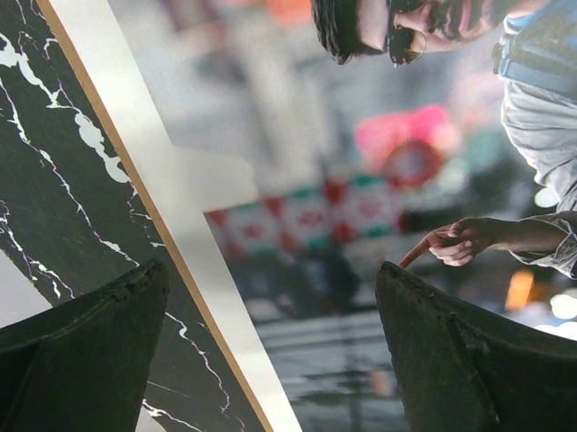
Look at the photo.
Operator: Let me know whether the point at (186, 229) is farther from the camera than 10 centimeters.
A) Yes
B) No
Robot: A
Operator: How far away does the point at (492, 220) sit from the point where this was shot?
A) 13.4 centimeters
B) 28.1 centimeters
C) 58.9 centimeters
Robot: A
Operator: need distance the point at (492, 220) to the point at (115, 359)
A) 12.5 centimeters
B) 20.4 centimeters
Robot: A
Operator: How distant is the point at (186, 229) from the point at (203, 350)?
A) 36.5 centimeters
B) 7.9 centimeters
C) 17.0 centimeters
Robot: B
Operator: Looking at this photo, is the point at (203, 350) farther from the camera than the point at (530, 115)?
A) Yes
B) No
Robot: A
